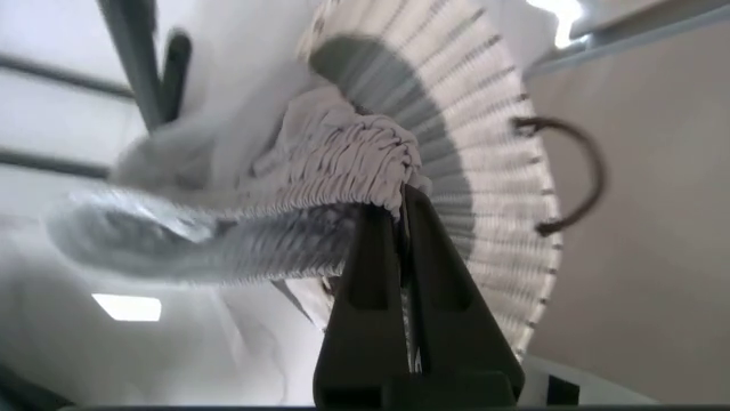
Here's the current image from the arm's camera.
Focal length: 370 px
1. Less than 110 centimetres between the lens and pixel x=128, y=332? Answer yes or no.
yes
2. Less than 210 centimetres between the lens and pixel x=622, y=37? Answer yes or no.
yes
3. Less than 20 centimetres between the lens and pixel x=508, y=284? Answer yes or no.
no
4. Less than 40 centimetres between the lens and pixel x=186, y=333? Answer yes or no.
no
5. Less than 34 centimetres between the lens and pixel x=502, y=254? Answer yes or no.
no
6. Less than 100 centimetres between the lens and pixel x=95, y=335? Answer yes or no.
yes
